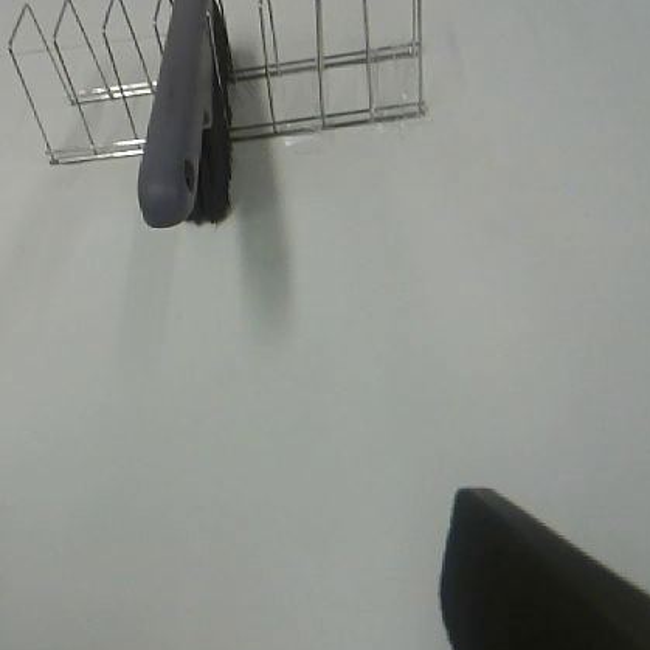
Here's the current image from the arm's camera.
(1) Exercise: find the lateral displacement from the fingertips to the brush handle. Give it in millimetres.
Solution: 9 left
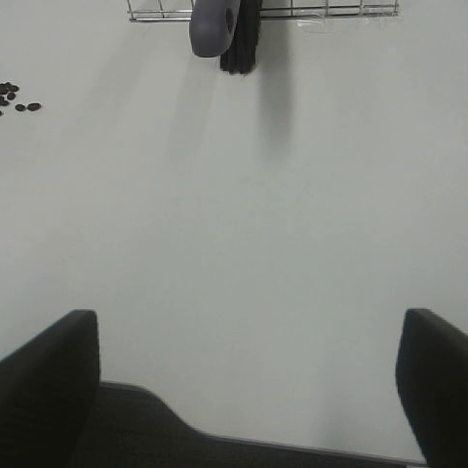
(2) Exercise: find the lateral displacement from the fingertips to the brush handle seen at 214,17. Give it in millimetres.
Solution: 18 left
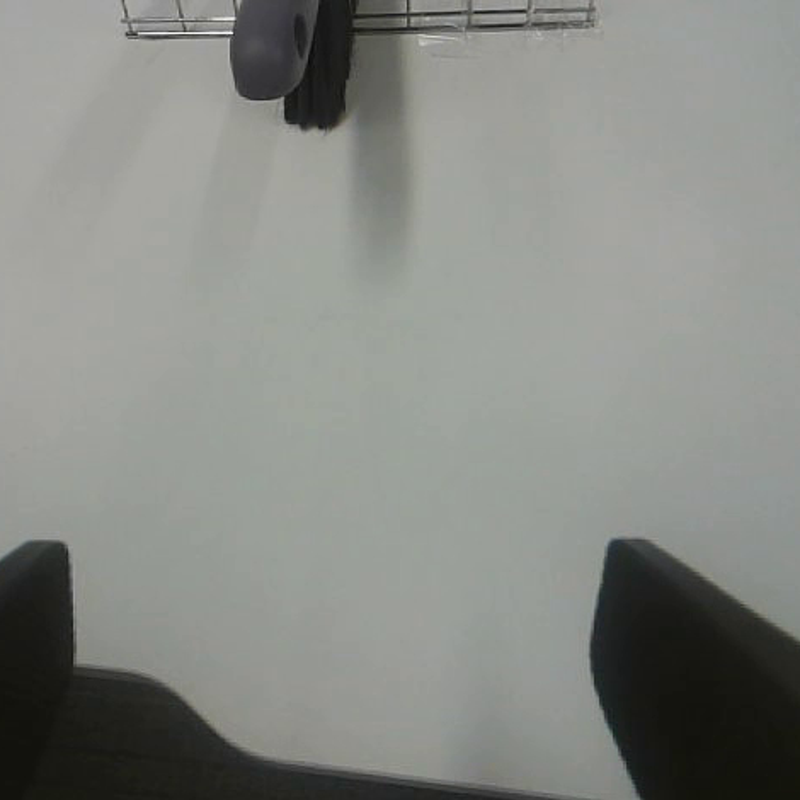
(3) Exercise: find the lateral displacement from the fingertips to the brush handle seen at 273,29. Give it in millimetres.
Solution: 18 left
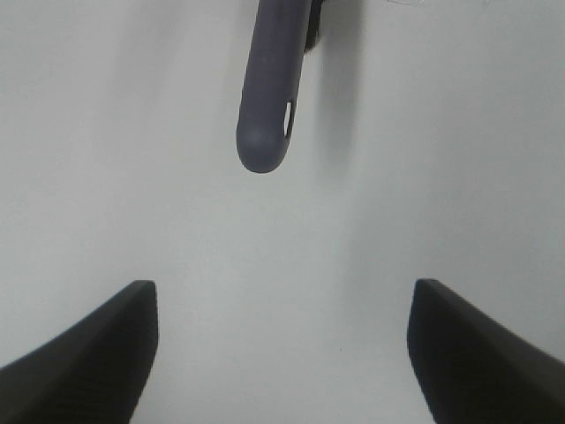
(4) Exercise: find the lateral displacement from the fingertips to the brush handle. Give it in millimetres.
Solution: 3 left
